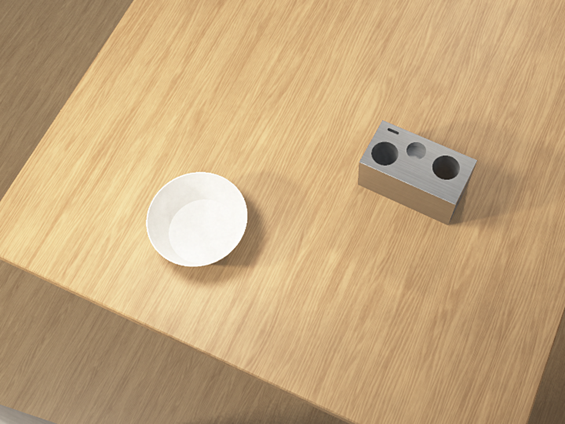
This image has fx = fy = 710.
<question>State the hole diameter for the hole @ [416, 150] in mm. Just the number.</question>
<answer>25</answer>
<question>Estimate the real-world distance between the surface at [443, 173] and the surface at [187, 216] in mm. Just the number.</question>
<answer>350</answer>
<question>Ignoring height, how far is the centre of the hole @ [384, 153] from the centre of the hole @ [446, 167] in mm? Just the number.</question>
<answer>79</answer>
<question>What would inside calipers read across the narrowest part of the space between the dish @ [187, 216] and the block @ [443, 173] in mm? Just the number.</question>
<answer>154</answer>
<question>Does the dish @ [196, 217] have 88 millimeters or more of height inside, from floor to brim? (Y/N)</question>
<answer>N.</answer>
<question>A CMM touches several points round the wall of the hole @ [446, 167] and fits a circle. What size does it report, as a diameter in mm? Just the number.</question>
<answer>35</answer>
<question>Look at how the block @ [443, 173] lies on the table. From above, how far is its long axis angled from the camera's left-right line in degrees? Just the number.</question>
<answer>29</answer>
